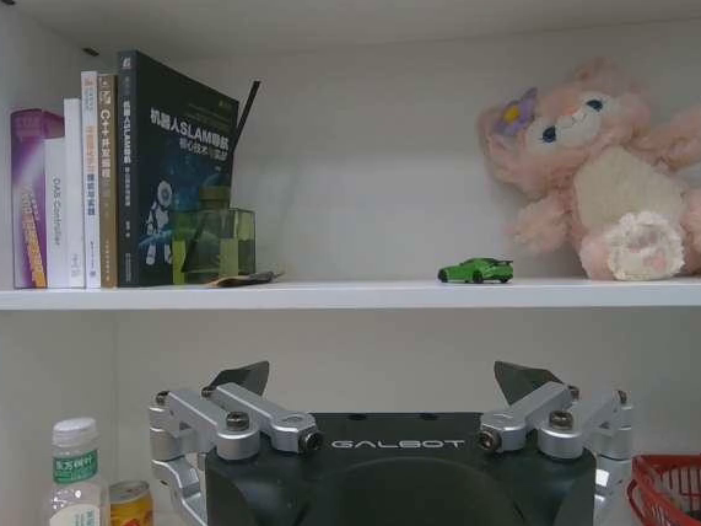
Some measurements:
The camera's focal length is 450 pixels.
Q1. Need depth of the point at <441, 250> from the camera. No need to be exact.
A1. 25 in

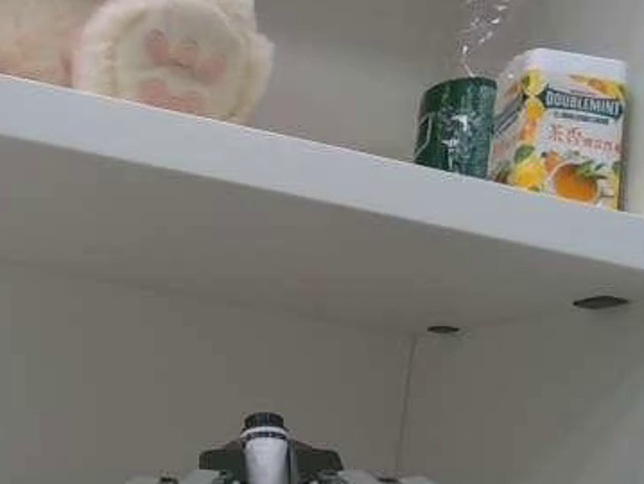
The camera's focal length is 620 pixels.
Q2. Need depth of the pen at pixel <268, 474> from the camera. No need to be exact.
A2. 7 in

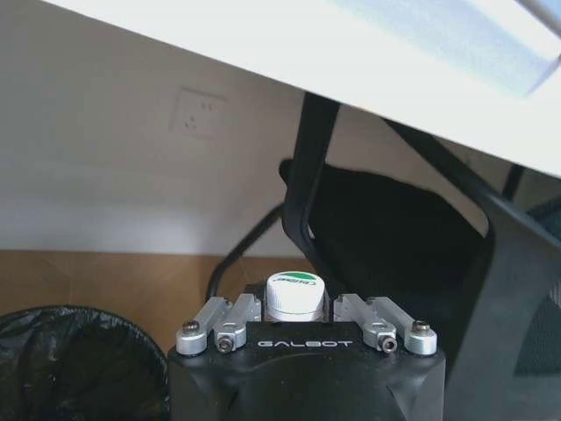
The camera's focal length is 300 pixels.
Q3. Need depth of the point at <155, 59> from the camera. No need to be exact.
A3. 19 in

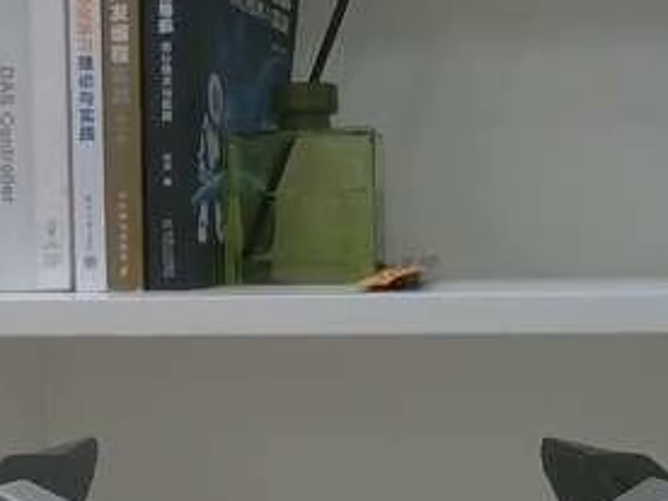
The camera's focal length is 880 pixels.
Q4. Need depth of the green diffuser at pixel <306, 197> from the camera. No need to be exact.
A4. 21 in

